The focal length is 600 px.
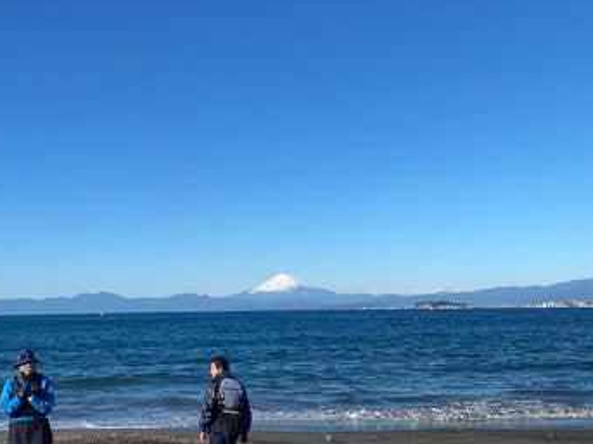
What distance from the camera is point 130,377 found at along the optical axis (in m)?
28.3

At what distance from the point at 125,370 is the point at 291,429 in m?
17.6

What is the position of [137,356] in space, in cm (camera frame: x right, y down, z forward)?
(-1144, 976, 4150)

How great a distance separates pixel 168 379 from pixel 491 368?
17052 mm

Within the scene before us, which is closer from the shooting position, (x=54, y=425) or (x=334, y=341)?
(x=54, y=425)

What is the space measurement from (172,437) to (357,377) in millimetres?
15263

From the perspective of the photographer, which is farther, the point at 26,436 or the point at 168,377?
the point at 168,377

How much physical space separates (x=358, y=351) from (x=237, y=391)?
3689cm

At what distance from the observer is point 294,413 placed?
777 inches

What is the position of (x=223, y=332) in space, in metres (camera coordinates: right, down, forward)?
(-9.70, 14.84, 77.76)

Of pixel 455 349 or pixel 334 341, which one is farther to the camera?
pixel 334 341

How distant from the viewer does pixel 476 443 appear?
1476 cm

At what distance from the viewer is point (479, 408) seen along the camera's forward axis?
67.9ft

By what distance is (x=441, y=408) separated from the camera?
2068cm

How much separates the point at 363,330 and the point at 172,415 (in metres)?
62.2

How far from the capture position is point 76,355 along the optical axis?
145 ft

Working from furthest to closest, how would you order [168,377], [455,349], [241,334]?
[241,334]
[455,349]
[168,377]

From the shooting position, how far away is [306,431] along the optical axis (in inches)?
657

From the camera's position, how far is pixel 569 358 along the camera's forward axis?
36.6 meters

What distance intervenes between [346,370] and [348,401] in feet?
31.9

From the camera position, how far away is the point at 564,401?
73.4 ft

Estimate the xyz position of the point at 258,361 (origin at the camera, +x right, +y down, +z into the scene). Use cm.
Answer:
(-249, 910, 3780)

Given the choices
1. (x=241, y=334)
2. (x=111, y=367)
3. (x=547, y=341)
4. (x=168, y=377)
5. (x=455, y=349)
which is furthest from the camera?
(x=241, y=334)
